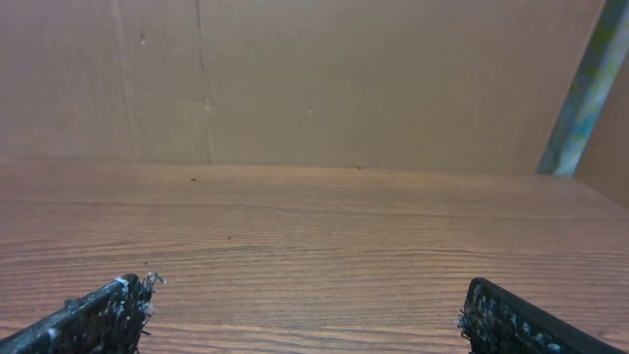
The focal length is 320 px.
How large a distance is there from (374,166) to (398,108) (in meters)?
0.122

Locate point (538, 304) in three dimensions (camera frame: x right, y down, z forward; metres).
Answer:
(0.241, 0.137, 0.337)

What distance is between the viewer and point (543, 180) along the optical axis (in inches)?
24.56

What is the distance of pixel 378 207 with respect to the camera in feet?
1.649

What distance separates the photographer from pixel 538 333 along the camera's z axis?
0.065 metres

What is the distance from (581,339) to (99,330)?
0.337 ft

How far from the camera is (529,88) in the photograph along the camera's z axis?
58.6cm

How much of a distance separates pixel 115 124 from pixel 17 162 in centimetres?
20.1

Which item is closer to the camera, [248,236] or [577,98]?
[248,236]

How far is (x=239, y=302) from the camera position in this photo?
0.323 meters

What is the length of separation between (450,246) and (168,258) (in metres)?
0.357

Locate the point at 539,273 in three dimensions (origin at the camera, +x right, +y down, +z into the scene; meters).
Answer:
(0.273, 0.118, 0.380)

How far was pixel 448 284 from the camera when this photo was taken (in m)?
0.357

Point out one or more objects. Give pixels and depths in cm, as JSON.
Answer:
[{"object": "brown cardboard wall", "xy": [296, 79], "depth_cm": 57.3}]

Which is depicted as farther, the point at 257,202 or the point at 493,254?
the point at 257,202

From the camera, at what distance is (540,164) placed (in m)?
0.648

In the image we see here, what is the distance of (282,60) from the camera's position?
56.0cm
